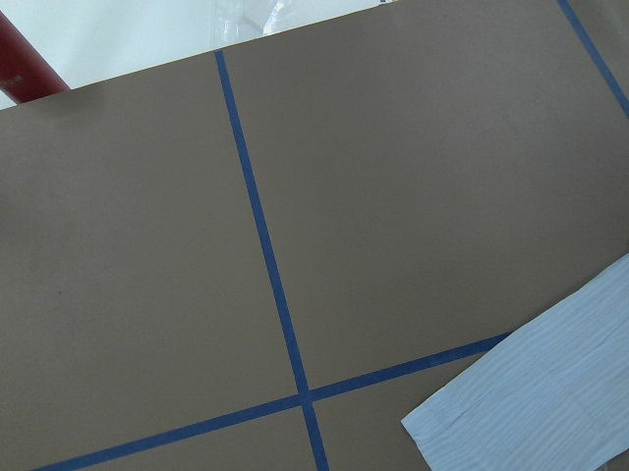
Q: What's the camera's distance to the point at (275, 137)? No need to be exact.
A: About 49 cm.
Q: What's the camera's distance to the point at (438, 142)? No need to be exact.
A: About 47 cm.
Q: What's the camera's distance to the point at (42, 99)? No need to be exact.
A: About 52 cm.
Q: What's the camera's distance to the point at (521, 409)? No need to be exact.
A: About 39 cm.
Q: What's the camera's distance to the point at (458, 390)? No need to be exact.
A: About 40 cm.
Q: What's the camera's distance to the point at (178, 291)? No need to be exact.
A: About 44 cm.
